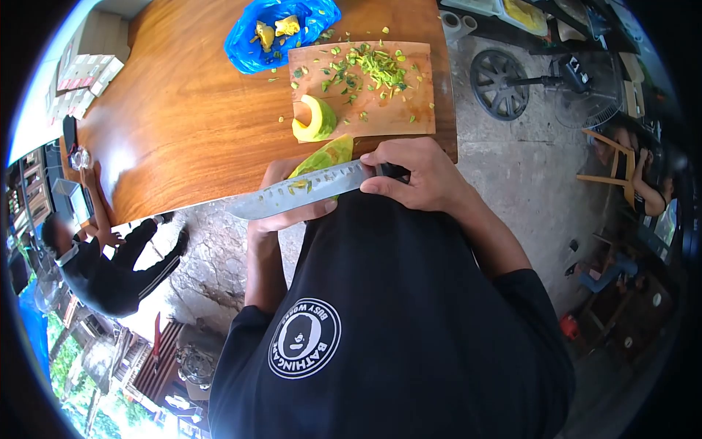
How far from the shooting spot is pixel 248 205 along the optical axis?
0.204m

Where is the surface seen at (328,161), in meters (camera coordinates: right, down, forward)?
(-0.026, -0.067, 0.253)

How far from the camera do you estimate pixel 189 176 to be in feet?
1.972

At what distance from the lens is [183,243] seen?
5.409ft

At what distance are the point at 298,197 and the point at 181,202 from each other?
68.4cm

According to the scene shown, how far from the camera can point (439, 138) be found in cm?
55.4

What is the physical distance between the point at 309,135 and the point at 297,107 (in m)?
0.092

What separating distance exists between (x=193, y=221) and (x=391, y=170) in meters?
1.925

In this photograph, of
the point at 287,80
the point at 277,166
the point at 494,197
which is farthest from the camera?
the point at 494,197

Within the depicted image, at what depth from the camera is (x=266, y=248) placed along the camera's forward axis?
0.308 metres

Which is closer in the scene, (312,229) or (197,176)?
(312,229)

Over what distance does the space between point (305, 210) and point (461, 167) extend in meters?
1.396

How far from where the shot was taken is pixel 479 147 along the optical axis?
1292mm

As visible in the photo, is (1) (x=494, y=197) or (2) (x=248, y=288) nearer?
(2) (x=248, y=288)

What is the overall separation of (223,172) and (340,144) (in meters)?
0.505

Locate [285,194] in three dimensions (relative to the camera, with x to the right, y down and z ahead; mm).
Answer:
(-66, -25, 220)

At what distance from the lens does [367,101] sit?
503mm

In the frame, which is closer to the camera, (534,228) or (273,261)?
(273,261)

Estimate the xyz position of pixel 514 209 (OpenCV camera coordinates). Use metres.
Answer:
(1.332, -0.081, 1.490)

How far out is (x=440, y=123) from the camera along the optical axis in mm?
536

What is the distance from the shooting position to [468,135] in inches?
49.85

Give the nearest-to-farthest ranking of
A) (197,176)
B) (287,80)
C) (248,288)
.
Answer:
1. (248,288)
2. (287,80)
3. (197,176)

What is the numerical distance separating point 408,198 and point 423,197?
0.055 ft
